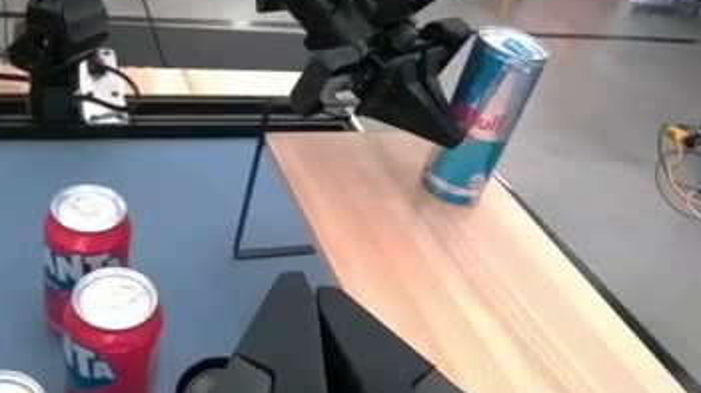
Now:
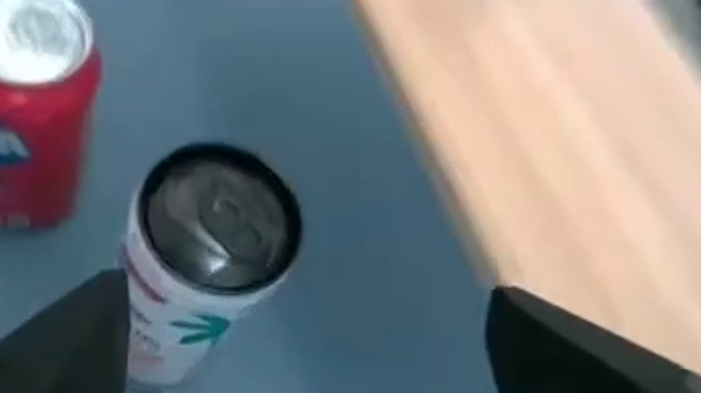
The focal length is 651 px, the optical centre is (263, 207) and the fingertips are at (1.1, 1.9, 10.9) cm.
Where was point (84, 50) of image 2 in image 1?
[152, 307]
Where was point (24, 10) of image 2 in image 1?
[116, 286]
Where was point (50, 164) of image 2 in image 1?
[128, 384]
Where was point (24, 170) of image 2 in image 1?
[111, 390]
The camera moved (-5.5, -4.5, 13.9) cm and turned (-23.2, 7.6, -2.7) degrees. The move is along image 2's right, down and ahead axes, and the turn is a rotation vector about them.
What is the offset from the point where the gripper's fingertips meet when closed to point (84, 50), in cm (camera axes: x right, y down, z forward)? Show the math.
In image 1: (152, 307)
Lens distortion: small
Without the rotation = (152, 307) rotated by (23.2, -7.6, 2.7) degrees = (57, 30)
Disparity in x = 57 - 84 = -27 px
Pixels from centre = 57 - 263 = -206 px
Depth = (focal length * move right - pixels from centre * move ahead) / disparity = (651 * (-5.5) - (-206) * 13.9) / (-27) = (-3580.5 - (-2863.4)) / (-27) = -717.1 / (-27) = 26.6 cm
Right of the camera = (x - centre x) * depth / focal length = (84 - 263) * 26.6 / 651 = -7.3 cm
Down from the camera = (y - centre y) * depth / focal length = (50 - 207) * 26.6 / 651 = -6.4 cm
Offset = (right, down, depth) - fingertips = (-7.3, -6.4, 26.6) - (1.1, 1.9, 10.9) = (-8.4, -8.3, 15.7) cm
Between the fingers? no
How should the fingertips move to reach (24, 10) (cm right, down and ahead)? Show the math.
In image 1: (116, 286)
Lens distortion: small
Without the rotation = (116, 286) rotated by (23.2, -7.6, 2.7) degrees = (16, 4)
Disparity in x = 16 - 24 = -8 px, too small to triangulate
Depth ~ 26.4 cm
Right of the camera ~ -9.8 cm
Down from the camera ~ -8.1 cm
Offset = (right, down, depth) - fingertips = (-9.8, -8.1, 26.4) - (1.1, 1.9, 10.9) = (-10.9, -10.0, 15.5) cm
Between the fingers? no
